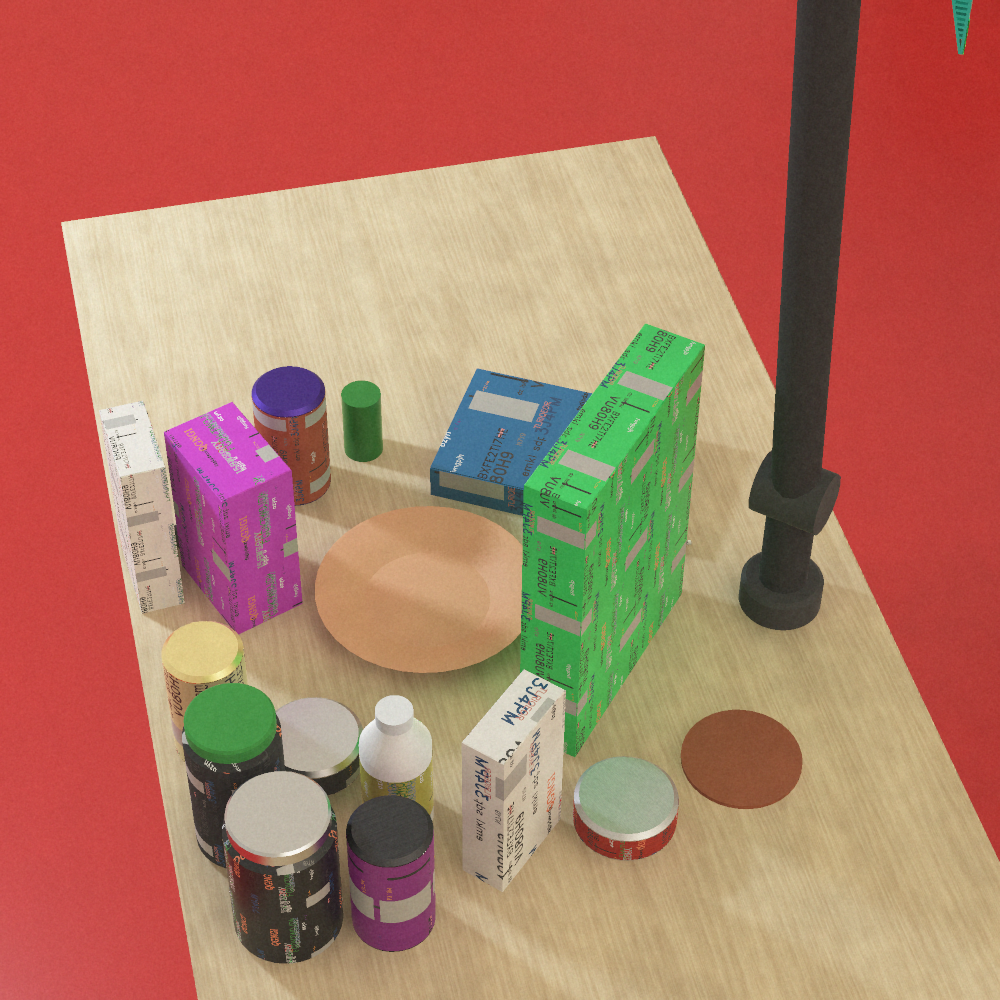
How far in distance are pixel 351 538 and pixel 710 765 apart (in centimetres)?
39.4

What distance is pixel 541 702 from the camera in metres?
1.769

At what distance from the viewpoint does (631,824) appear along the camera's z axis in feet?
6.077

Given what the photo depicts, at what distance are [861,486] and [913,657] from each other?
0.302 m

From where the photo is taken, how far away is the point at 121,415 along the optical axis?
1.977 meters

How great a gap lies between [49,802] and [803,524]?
1.179 m

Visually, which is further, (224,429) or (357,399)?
(357,399)

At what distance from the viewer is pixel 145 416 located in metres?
1.977

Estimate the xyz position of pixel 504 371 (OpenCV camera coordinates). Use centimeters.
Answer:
(0.4, -12.6, 227.2)

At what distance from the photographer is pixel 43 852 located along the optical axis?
270.1cm

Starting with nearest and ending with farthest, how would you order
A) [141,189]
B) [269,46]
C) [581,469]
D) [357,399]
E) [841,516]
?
1. [581,469]
2. [357,399]
3. [841,516]
4. [141,189]
5. [269,46]

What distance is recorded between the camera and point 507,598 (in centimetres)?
205.2

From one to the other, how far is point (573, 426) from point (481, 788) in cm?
28.6

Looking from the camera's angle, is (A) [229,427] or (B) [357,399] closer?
(A) [229,427]

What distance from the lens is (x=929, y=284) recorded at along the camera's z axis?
341.6 centimetres

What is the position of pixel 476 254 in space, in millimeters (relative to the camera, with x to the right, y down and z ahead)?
(-24, -254, 2395)

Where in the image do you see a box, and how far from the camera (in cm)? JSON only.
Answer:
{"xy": [234, 517], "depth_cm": 193.3}

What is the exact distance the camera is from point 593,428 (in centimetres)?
178.5
